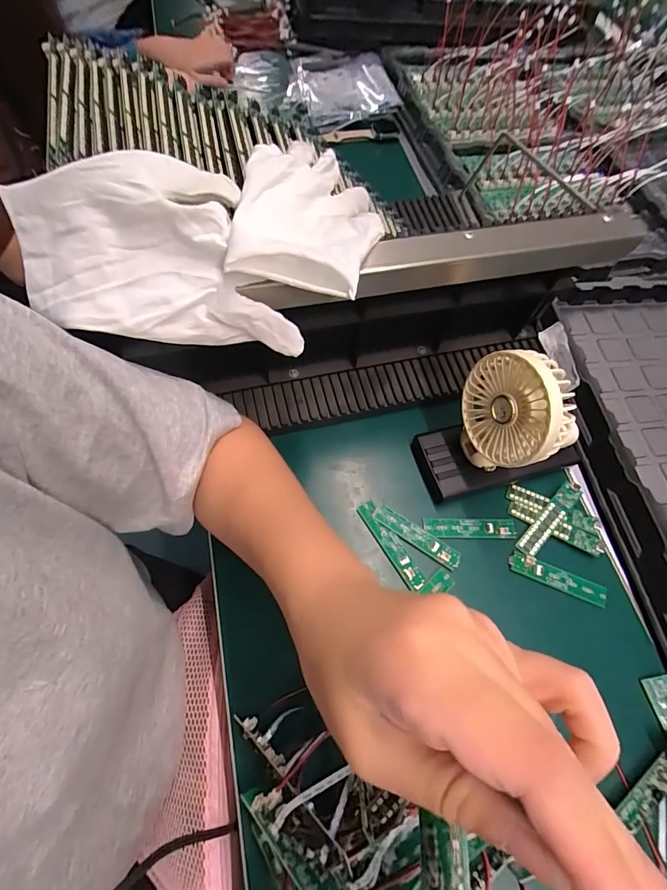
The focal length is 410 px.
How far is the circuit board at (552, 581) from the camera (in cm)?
36.2
